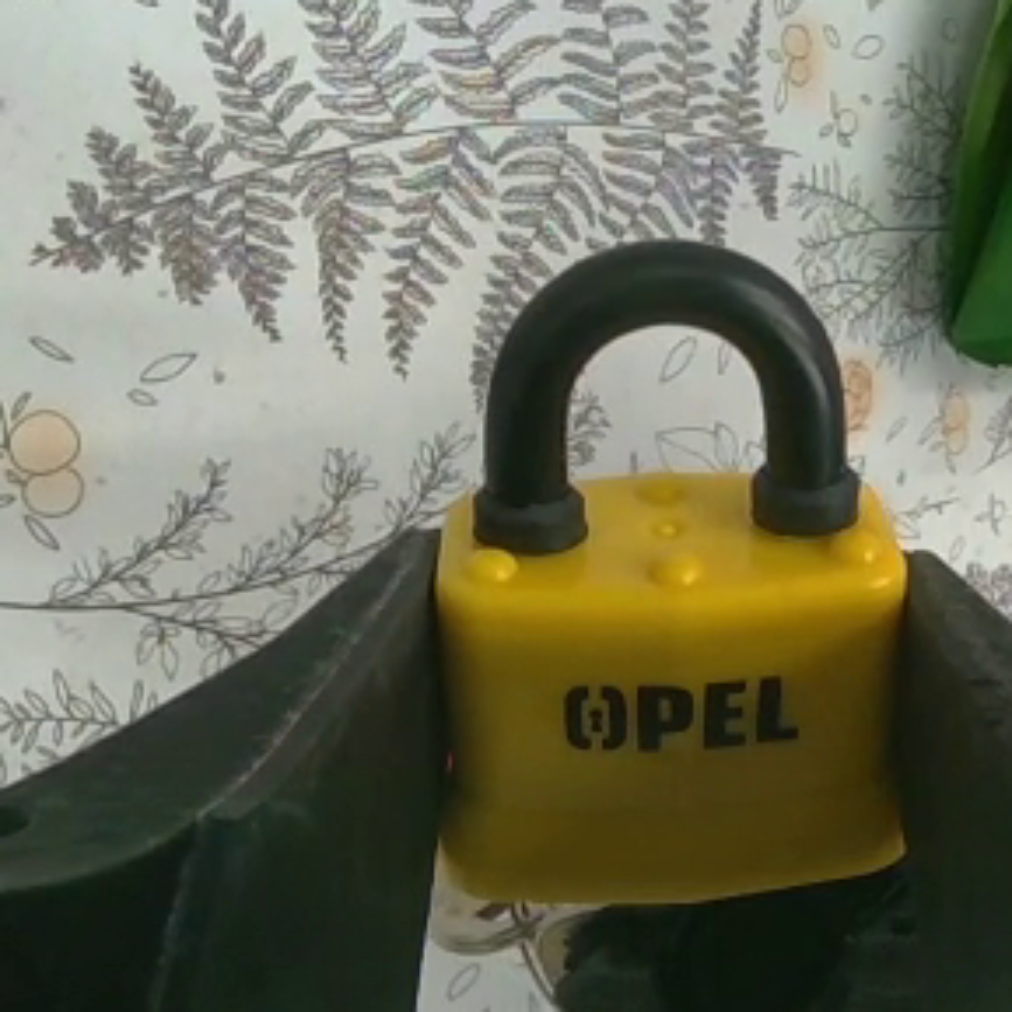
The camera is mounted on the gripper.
<question>will need to grip the padlock @ x=663, y=639, how wide is it</question>
<answer>Maybe 1.7 inches.</answer>
<question>Please tell me the depth of the padlock @ x=663, y=639 as seen from the camera.</question>
<answer>I'd say 4.8 inches.</answer>
<question>Estimate how far the black shackle @ x=663, y=281 lies from the padlock @ x=663, y=639 in the physical scene.</question>
<answer>I get 1.2 inches.</answer>
<question>From this vantage point, how far off is the black shackle @ x=663, y=281?</question>
<answer>I'd say 4.6 inches.</answer>
